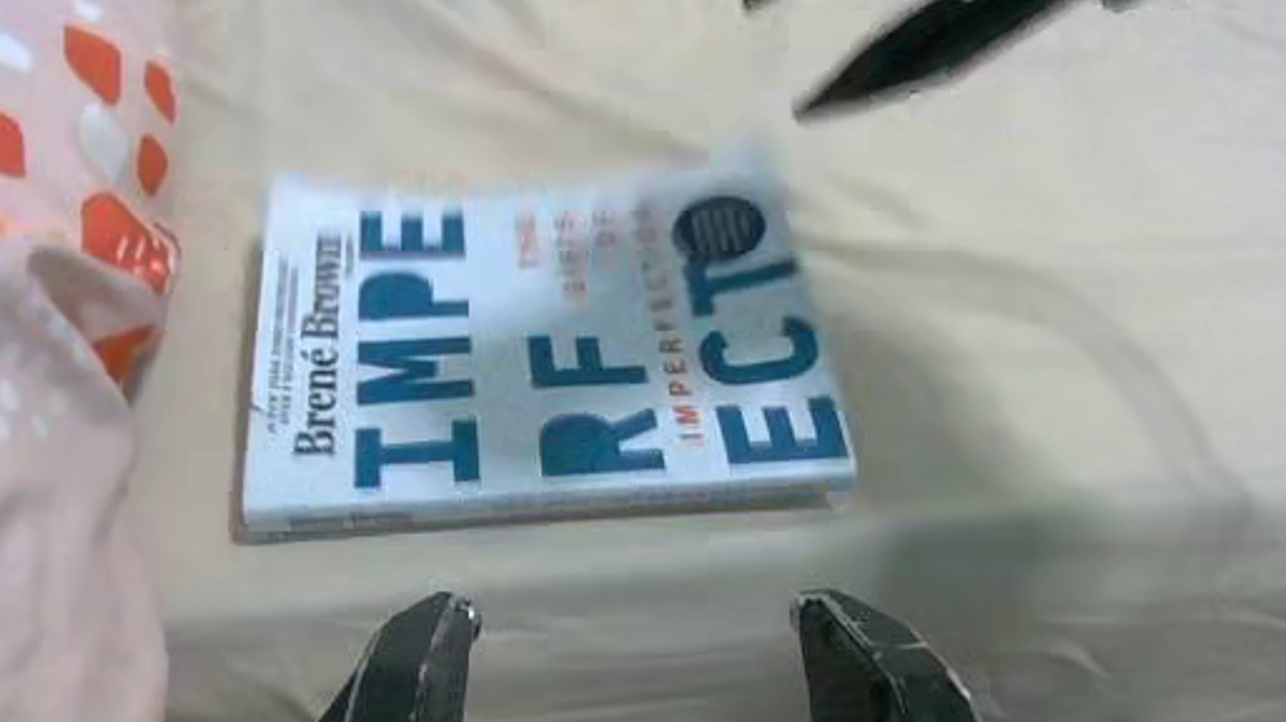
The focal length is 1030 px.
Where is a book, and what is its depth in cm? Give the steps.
Position in the image: (595, 349)
Endpoints: (255, 357), (824, 344)
Size in the image = √((824 − 255)² + (357 − 344)²) = 569 px
Real size ≈ 19.0 cm
Distance from the camera = focal length × real size / size in the image = 1030 × 19.0 / 569 = 34.4 cm
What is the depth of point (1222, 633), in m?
0.381
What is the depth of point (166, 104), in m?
0.388
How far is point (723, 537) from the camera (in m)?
0.328
